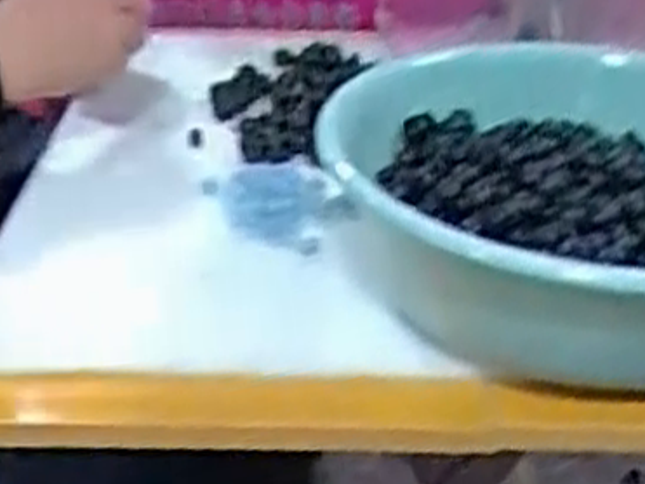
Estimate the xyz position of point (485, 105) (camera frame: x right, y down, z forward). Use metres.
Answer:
(0.106, -0.089, 0.820)

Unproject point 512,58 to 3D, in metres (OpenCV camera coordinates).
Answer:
(0.124, -0.120, 0.824)

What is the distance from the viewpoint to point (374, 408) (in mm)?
649

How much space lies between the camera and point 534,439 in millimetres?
661

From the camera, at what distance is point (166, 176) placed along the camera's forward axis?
101.3 cm

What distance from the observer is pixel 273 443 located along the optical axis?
0.66m

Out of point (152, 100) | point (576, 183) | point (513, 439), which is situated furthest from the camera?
point (152, 100)

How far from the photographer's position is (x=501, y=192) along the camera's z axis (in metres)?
0.75

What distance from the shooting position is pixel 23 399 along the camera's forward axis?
657mm

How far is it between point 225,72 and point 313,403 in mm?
492

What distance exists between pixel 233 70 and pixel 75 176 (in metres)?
0.18

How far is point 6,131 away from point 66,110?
102mm

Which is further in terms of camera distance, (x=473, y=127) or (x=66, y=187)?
(x=66, y=187)

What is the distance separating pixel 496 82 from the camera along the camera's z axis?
819 mm

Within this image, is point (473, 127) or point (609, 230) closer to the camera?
point (609, 230)

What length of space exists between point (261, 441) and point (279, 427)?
12 mm

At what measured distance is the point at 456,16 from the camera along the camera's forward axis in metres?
1.50

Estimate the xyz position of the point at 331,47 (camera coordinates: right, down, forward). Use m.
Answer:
(0.008, -0.176, 1.153)

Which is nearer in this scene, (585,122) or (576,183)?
(576,183)

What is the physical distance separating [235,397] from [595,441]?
190 millimetres

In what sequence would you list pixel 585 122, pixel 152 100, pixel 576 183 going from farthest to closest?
pixel 152 100 > pixel 585 122 > pixel 576 183

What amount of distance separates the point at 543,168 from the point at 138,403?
0.28 metres

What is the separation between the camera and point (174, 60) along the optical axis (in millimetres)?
1086
